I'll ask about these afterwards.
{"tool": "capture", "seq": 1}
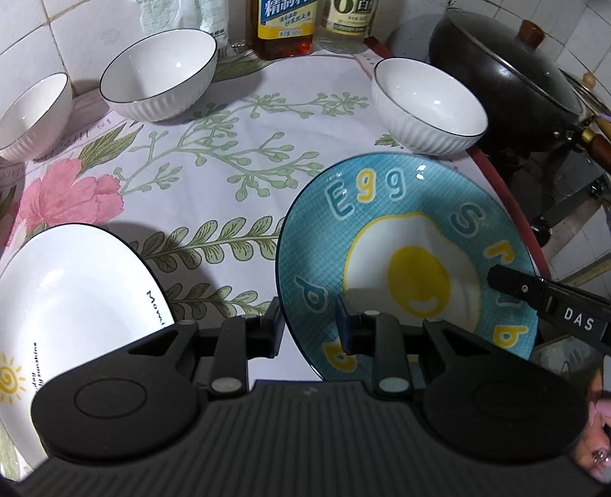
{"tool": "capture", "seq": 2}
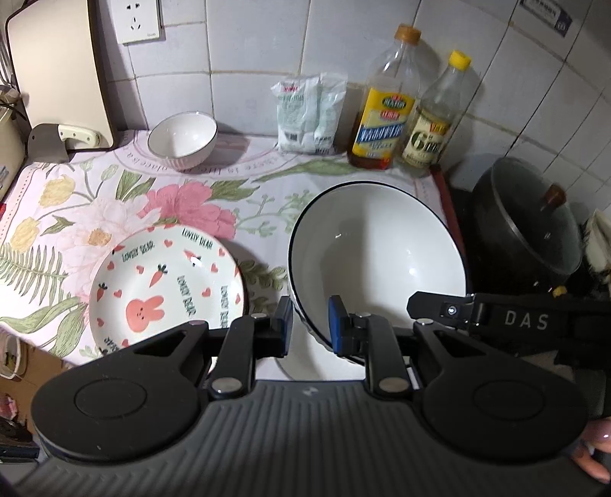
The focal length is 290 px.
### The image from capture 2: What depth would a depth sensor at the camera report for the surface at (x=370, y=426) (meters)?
roughly 0.047 m

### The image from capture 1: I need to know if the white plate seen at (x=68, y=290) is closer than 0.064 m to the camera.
no

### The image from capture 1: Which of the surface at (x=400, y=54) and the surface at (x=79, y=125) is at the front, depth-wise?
the surface at (x=79, y=125)

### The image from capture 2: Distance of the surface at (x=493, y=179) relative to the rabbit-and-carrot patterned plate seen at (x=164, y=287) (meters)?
roughly 0.515 m

